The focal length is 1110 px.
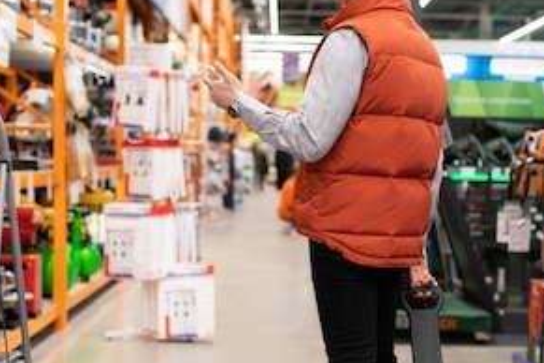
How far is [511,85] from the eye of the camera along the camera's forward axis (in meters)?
7.53

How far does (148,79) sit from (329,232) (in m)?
3.79

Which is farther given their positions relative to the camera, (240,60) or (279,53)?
(279,53)

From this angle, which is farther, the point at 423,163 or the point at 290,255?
the point at 290,255

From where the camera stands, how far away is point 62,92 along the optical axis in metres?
6.69

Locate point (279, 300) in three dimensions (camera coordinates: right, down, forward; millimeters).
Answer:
(58, 915, 8526)

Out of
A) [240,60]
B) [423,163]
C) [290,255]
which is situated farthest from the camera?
[240,60]

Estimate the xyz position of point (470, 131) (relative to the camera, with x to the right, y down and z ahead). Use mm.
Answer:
(1297, -323, 7285)

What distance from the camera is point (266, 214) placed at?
824 inches

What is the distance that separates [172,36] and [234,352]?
7236 millimetres

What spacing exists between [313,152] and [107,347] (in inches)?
148

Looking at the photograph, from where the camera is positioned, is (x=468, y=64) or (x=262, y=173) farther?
(x=262, y=173)

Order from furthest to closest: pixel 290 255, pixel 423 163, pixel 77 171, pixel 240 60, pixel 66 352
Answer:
pixel 240 60 → pixel 290 255 → pixel 77 171 → pixel 66 352 → pixel 423 163

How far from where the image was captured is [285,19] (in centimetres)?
3790

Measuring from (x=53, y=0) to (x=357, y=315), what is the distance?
4.21m

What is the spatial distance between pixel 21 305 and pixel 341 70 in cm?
134

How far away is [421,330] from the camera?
9.97ft

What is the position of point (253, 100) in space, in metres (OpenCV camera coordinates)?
(-0.05, -0.21, 2.91)

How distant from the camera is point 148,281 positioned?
264 inches

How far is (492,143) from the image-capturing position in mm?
7015

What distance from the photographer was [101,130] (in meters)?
9.24

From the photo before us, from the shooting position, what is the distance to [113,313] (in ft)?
25.5

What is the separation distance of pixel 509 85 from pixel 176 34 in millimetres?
6260
